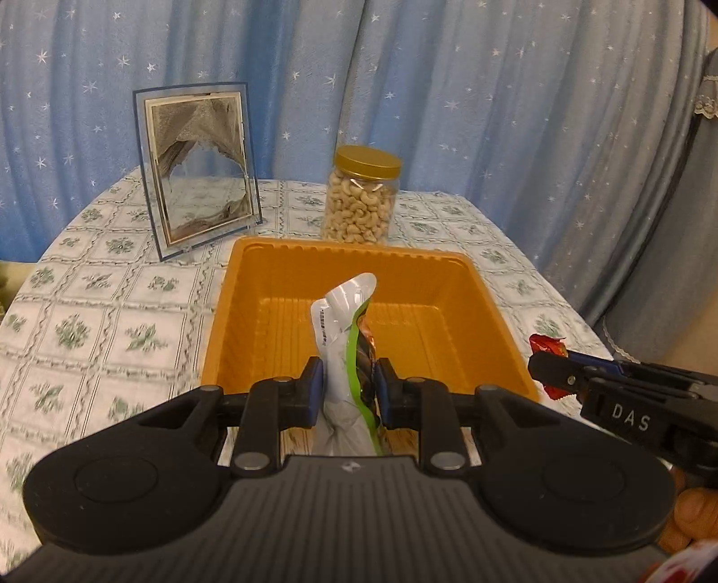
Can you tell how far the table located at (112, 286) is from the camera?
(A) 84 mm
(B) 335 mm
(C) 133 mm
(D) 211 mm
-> B
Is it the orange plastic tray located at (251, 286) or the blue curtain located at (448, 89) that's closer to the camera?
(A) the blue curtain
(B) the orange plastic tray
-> B
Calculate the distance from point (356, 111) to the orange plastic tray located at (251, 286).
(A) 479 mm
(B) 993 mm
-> A
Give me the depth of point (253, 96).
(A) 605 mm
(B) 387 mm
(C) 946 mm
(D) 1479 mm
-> A
